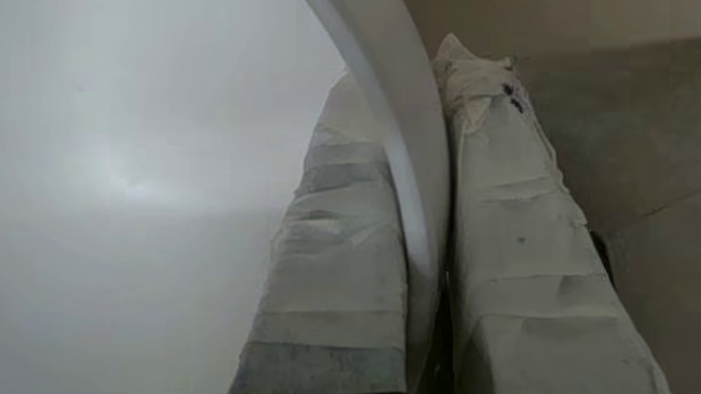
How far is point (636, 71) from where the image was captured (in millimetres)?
1140

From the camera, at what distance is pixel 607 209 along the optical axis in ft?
4.12

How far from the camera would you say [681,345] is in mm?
1359

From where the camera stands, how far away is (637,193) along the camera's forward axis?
123.4cm

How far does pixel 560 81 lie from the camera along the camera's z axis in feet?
3.83

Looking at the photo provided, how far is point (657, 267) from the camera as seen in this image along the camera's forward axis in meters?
1.29

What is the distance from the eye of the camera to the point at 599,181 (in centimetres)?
123.7

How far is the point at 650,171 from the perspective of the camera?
1.21 metres
